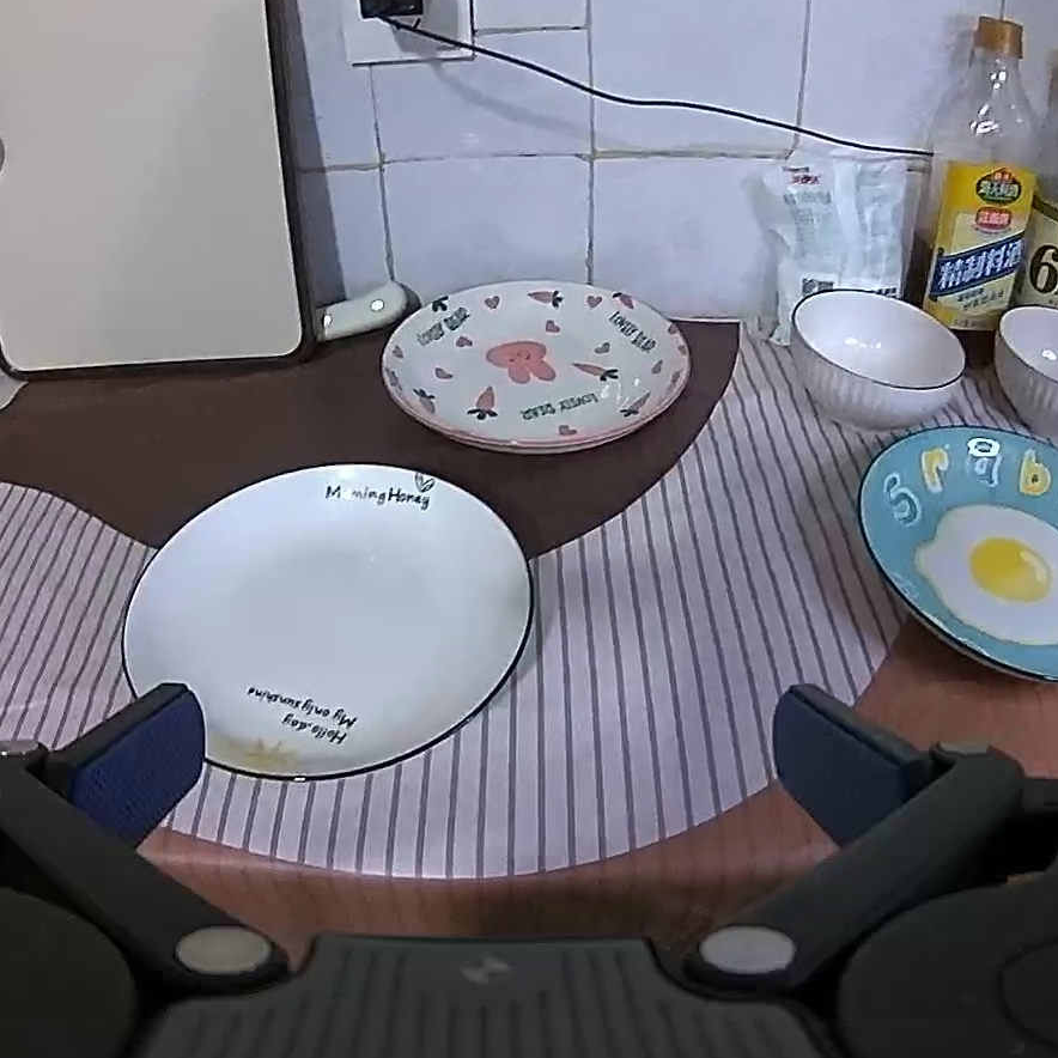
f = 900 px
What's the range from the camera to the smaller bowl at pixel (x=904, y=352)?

Roughly 55.6cm

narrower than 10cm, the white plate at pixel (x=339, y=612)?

No

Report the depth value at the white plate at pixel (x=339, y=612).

Roughly 45.1cm

